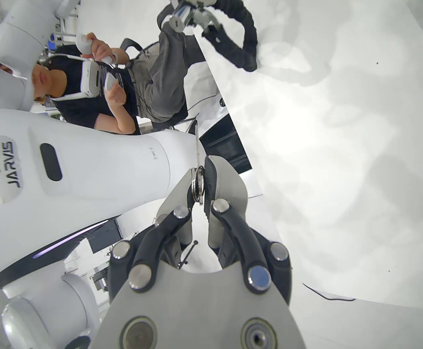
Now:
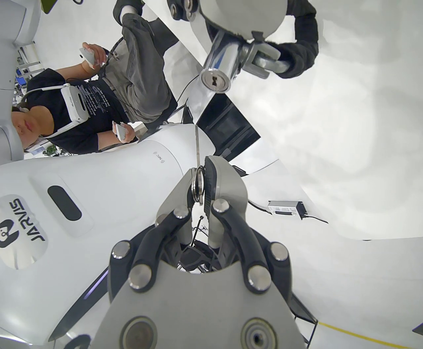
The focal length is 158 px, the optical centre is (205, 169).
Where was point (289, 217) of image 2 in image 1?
hidden
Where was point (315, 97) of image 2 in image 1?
[304, 144]
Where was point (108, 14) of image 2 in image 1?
[153, 18]
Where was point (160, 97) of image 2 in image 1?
[173, 101]
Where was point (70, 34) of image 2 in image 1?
[112, 21]
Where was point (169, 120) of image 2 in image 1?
[175, 127]
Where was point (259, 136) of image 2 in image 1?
[251, 168]
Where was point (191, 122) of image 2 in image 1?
[194, 134]
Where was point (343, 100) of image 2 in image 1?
[327, 153]
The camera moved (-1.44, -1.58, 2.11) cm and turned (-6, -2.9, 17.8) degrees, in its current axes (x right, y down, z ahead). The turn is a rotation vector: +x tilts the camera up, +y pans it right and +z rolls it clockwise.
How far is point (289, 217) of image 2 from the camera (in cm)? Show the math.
In image 1: hidden, so can't triangulate
Depth by eye ≈ 129.0 cm
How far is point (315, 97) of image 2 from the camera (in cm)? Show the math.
In image 1: (304, 144)
Lens distortion: too large to triangulate
Depth by eye ≈ 29.6 cm
